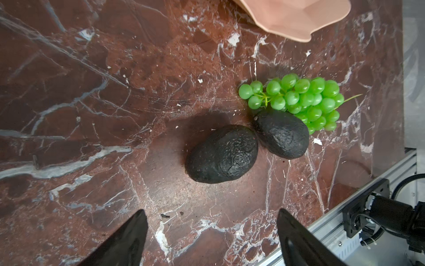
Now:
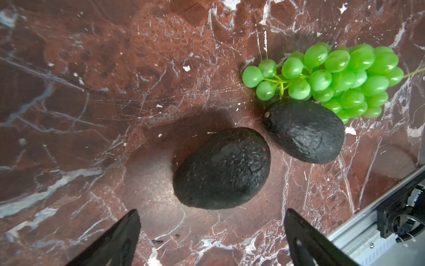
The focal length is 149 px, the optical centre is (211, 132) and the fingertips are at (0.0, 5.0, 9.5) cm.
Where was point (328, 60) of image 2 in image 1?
[296, 85]
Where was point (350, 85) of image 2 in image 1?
[310, 102]
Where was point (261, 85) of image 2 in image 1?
[252, 98]
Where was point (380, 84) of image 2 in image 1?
[330, 104]
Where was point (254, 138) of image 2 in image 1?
[247, 130]
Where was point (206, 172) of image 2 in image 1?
[214, 150]
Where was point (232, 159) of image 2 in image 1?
[233, 141]
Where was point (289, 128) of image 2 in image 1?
[271, 128]
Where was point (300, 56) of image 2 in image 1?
[278, 80]
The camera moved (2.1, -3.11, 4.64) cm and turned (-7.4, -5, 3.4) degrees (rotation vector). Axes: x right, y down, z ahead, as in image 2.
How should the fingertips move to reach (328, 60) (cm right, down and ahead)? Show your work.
Same point in image 1: (296, 85)
Lens distortion: small
With the camera's turn undone = (296, 85) rotated by (7.4, 5, -3.4) degrees = (316, 53)
Disparity in x = 316 − 328 = -12 px
Pixels from centre = 316 − 211 = 105 px
Depth = (focal length × move right − pixels from centre × move ahead) / disparity = (149 × 2.1 − 105 × 4.64) / (-12) = (312.9 − 487.2) / (-12) = -174.3 / (-12) = 14.5 cm
Right of the camera ≈ 11.4 cm
Down from the camera ≈ -6.5 cm
From the fingertips = (right, down, depth) − fingertips = (11.4, -6.5, 14.5) − (0.0, 5.0, 9.5) = (11.4, -11.5, 5.0) cm
Between the fingers? no
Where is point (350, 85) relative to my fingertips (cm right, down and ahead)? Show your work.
Same point in image 1: (310, 102)
Lens distortion: small
With the camera's turn undone = (310, 102) rotated by (7.4, 5, -3.4) degrees = (332, 72)
Disparity in x = 332 − 350 = -18 px
Pixels from centre = 332 − 211 = 121 px
Depth = (focal length × move right − pixels from centre × move ahead) / disparity = (149 × 2.1 − 121 × 4.64) / (-18) = (312.9 − 561.44) / (-18) = -248.54 / (-18) = 13.8 cm
Right of the camera ≈ 12.9 cm
Down from the camera ≈ -4.1 cm
From the fingertips = (right, down, depth) − fingertips = (12.9, -4.1, 13.8) − (0.0, 5.0, 9.5) = (12.9, -9.1, 4.3) cm
Between the fingers? no
